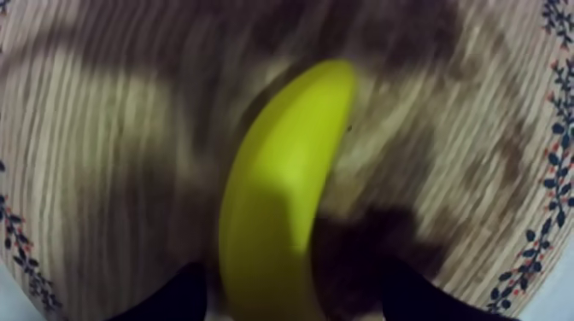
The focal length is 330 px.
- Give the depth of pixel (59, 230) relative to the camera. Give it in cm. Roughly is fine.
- Looks like 13 centimeters.
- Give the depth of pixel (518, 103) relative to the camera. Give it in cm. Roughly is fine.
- Looks like 11 centimeters.
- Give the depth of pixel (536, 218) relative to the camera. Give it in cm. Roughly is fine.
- Looks like 13 centimeters.
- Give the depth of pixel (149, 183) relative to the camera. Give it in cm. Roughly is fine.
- Looks like 12 centimeters.
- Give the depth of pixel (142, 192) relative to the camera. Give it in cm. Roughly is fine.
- Looks like 12 centimeters.
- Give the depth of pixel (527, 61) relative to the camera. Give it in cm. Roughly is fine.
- Looks like 11 centimeters.
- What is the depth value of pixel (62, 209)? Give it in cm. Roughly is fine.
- Its depth is about 12 centimeters.
